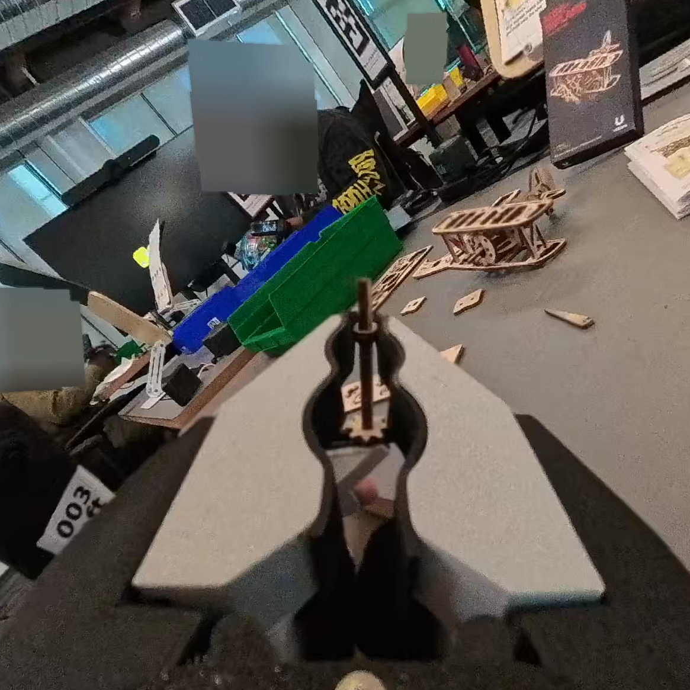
1. From the camera's point of view, is the black box at (591, 70) more than 1 metre away?
Options: No | Yes
No
2. Please verify whether the lens is less than 0.5 metres from the wooden biplane model at (496, 230).
Options: No | Yes
Yes
3. What distance is the stick at (363, 297) from the camera at?
Options: 0.015 metres | 0.065 metres | 0.031 metres | 0.137 metres
0.137 metres
